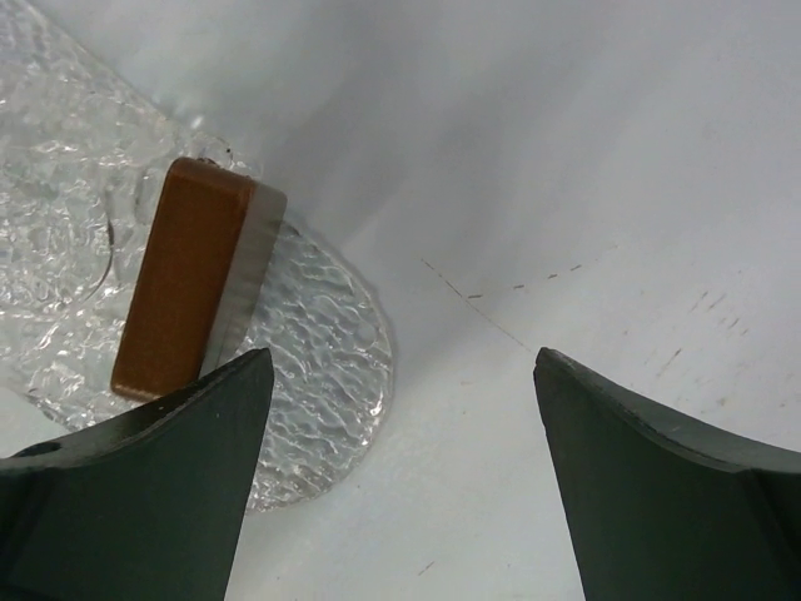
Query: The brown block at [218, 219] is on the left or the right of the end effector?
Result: Pretty sure it's left.
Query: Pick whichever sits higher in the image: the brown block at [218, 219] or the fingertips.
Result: In the image, the brown block at [218, 219] appears higher than the fingertips.
